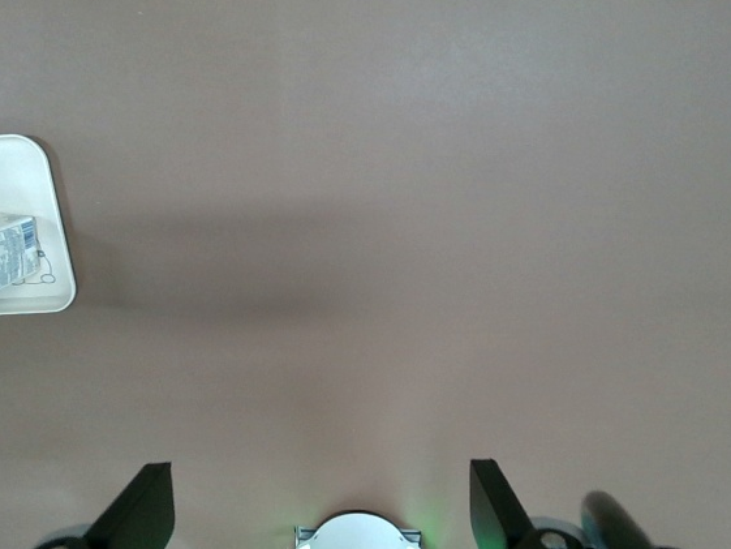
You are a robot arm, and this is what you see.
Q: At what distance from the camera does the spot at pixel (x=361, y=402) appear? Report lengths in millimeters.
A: Depth: 674 mm.
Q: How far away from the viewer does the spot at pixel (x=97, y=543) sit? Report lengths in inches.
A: Maybe 4.3 in.
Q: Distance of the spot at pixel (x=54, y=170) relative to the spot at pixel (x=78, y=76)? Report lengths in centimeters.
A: Approximately 11.4 cm.
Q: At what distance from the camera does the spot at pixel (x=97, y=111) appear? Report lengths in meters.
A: Looks like 0.575 m.
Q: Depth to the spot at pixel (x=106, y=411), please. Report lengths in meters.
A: Its depth is about 0.684 m.
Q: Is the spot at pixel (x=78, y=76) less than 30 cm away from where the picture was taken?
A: no
